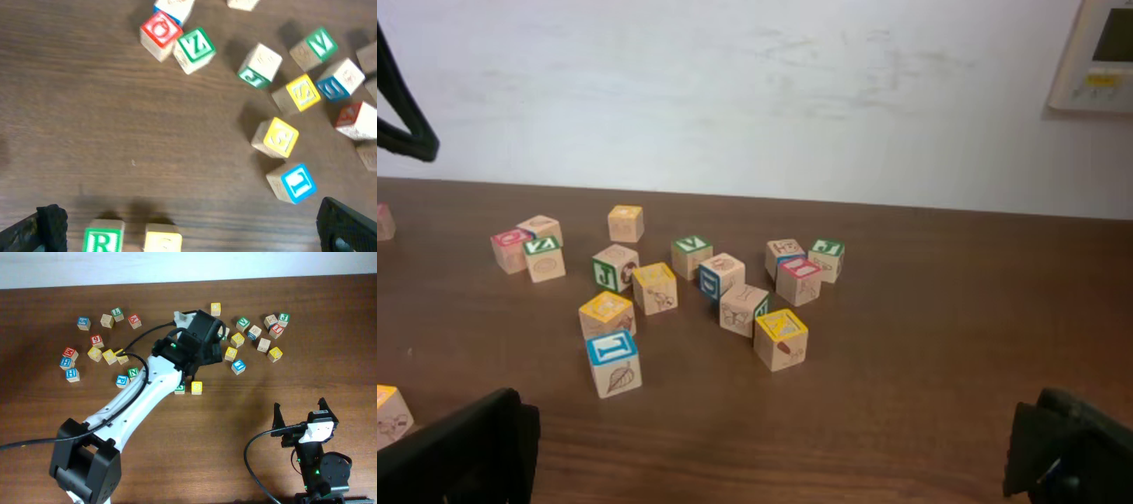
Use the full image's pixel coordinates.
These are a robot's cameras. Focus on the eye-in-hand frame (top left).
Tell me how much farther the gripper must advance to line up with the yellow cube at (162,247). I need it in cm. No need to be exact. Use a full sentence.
Projected onto the approach axis, the distance from the fingertips to the yellow cube at (162,247) comes to 7cm.
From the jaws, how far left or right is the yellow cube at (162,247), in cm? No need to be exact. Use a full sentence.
Measured sideways from the fingers, the position of the yellow cube at (162,247) is 2cm left.
